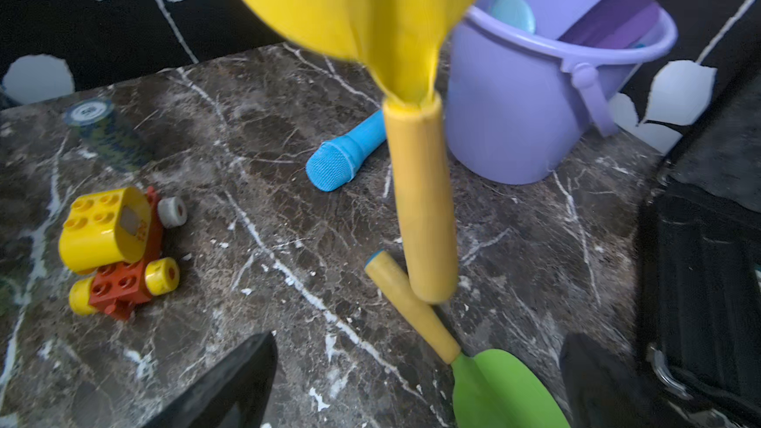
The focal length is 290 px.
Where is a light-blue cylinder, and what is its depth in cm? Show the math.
Pixel: (344, 153)
Opposite edges: (340, 136), (359, 168)
Apparent size = √((359 - 340)² + (168 - 136)²) = 37 px
Actual size ≈ 3.9 cm
Distance = focal length × actual size / apparent size = 290 × 3.9 / 37 = 30.6 cm
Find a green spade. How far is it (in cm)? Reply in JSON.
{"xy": [498, 394], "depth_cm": 23.1}
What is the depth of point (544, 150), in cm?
30.5
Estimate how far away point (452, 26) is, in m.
0.071
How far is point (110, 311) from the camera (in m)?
0.219
